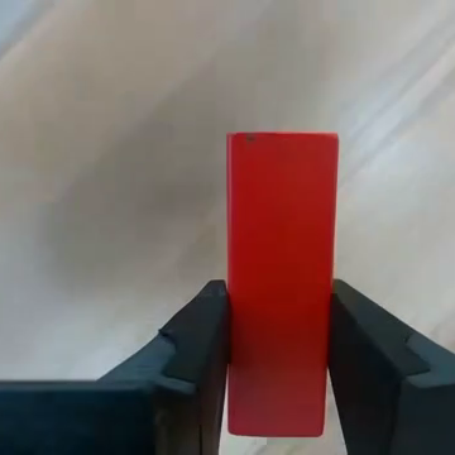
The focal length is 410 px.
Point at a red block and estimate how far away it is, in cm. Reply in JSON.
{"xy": [282, 163], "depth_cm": 8.9}
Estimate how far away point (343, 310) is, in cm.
9.0
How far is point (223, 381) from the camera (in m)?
0.092
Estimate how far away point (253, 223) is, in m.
0.091
